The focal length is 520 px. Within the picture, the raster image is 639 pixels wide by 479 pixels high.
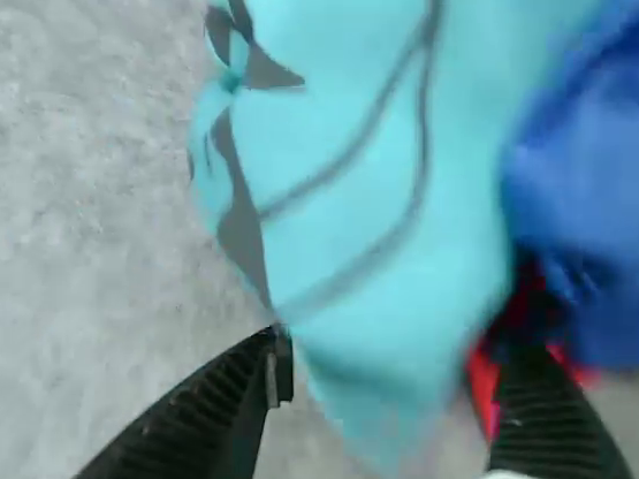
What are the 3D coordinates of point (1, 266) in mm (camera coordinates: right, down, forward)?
(-109, 9, 179)

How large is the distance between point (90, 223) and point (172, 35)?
67 millimetres

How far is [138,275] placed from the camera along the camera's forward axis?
178 mm

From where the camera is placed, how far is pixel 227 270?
177 millimetres

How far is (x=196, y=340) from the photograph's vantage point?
18.0 centimetres

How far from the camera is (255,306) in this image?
7.01 inches

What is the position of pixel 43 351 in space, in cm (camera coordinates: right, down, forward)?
(-9.7, 3.9, 18.2)

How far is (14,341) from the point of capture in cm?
18.2

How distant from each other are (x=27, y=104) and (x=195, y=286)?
0.081 m

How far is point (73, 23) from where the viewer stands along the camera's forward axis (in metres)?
0.169

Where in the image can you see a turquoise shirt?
(359, 150)

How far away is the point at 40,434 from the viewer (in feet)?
0.616

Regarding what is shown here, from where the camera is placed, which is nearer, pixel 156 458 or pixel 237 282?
pixel 156 458

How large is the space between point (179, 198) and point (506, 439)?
125 mm

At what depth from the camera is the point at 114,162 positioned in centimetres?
17.3

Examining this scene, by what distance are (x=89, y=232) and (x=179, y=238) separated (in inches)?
1.20

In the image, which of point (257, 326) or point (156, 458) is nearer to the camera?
point (156, 458)
